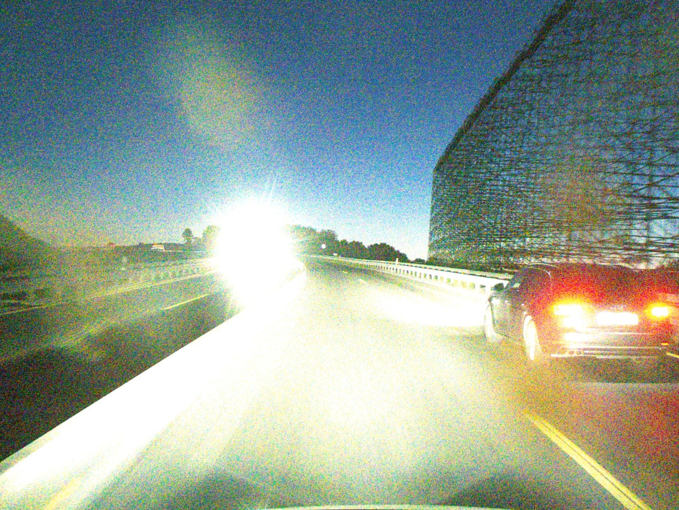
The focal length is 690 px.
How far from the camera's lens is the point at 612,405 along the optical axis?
7.07 meters

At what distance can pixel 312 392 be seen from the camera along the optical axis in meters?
7.60

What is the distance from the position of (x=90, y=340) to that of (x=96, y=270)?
45.5 feet

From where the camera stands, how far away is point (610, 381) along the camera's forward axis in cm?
833

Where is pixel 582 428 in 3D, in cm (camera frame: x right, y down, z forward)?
(218, 148, 609)

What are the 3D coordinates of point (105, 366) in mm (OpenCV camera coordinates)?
(-3111, 1415, 9207)

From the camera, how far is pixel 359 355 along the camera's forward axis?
10.4 metres

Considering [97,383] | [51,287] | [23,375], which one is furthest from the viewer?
[51,287]

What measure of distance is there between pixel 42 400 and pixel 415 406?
3809 millimetres

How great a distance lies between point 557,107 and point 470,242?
28027 millimetres

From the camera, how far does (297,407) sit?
273 inches

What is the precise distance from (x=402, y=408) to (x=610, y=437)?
6.37ft

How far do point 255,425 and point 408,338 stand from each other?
21.5 feet

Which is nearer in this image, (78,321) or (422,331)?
(422,331)

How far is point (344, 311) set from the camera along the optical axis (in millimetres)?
18098

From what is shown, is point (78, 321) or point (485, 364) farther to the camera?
point (78, 321)

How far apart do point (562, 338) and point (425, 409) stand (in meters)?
2.61

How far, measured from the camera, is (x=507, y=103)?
53.7 metres

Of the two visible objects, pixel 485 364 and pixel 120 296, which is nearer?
pixel 485 364

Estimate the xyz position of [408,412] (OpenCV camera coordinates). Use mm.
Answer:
(676, 1462, 6679)

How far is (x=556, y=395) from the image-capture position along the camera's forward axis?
7.62 m

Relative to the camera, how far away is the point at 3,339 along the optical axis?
11982 mm

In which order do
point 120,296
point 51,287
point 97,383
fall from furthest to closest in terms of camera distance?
point 120,296, point 51,287, point 97,383
